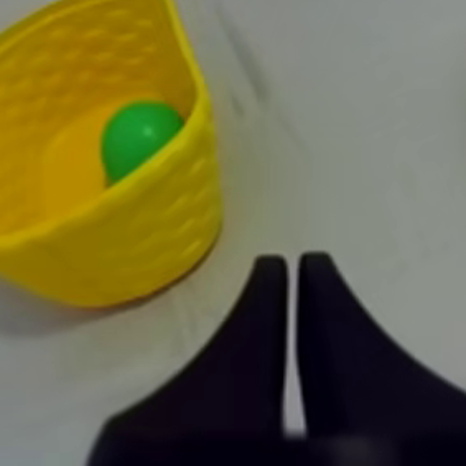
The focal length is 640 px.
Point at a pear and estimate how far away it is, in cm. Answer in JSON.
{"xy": [137, 139], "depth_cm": 43.5}
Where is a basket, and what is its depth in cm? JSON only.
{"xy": [60, 242], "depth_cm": 34.0}
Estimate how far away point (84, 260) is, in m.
0.362
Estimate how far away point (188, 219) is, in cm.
39.0
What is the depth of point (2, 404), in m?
0.403
